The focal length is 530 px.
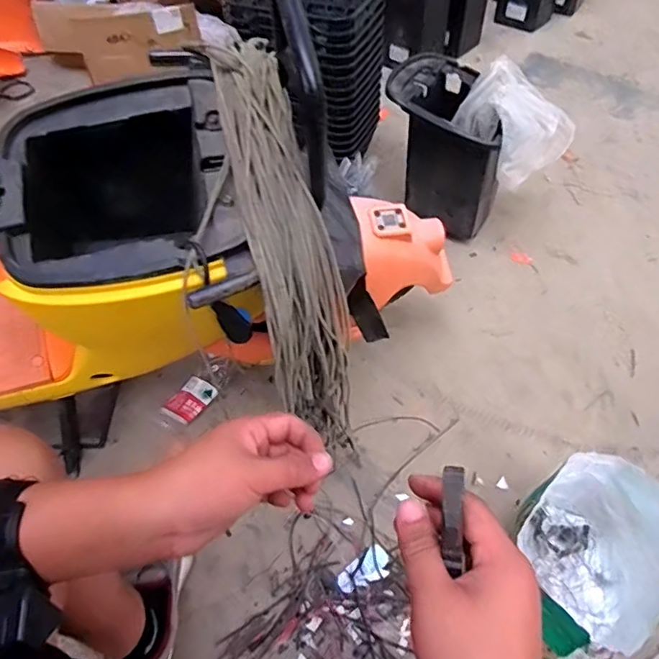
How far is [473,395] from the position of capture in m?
1.081

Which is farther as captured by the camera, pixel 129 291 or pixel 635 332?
pixel 635 332

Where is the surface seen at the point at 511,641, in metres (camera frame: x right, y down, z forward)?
(0.092, 0.158, 0.271)

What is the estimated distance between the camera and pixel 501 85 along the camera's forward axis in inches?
45.08

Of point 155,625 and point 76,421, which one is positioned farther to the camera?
point 76,421

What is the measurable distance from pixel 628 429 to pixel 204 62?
969 mm

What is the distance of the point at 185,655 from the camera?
0.812 metres

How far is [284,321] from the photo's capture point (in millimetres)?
587

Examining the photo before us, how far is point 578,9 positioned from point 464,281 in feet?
5.687

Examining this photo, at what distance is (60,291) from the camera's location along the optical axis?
565 millimetres

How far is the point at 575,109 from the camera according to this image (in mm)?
1791

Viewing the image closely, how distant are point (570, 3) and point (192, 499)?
2.525 metres

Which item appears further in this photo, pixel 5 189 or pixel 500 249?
pixel 500 249

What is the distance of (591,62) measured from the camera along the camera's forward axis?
1.964 metres

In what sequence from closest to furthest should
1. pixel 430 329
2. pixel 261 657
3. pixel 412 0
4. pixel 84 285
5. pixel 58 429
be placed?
pixel 84 285 < pixel 261 657 < pixel 58 429 < pixel 430 329 < pixel 412 0

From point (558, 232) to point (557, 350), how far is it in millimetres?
403

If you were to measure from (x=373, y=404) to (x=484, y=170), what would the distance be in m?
0.575

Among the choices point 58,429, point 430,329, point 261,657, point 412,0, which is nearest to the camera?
point 261,657

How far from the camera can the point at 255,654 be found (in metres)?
0.810

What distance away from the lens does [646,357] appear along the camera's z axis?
1.126 metres

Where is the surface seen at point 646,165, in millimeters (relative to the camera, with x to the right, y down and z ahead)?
(931, -481, 1569)

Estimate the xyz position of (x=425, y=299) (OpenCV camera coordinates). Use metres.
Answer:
(0.219, -0.068, 1.215)

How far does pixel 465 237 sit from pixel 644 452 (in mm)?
608
